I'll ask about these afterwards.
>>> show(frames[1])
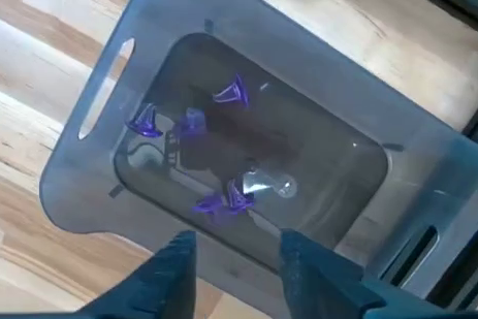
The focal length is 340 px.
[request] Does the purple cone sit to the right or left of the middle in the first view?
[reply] left
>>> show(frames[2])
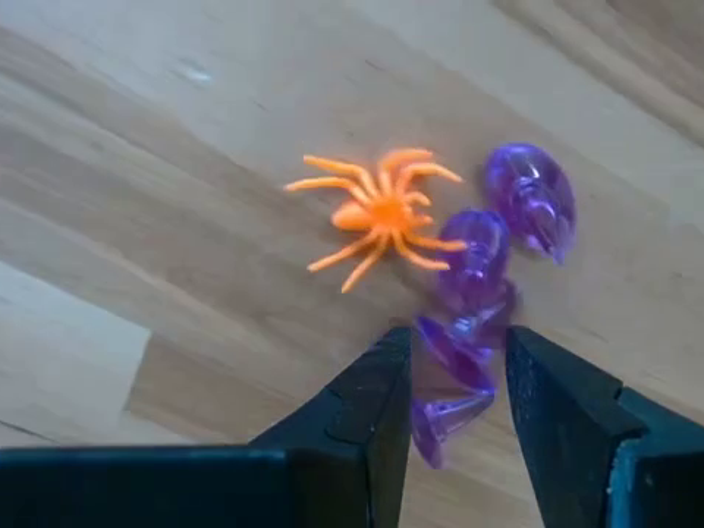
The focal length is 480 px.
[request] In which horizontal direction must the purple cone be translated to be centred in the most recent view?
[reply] left
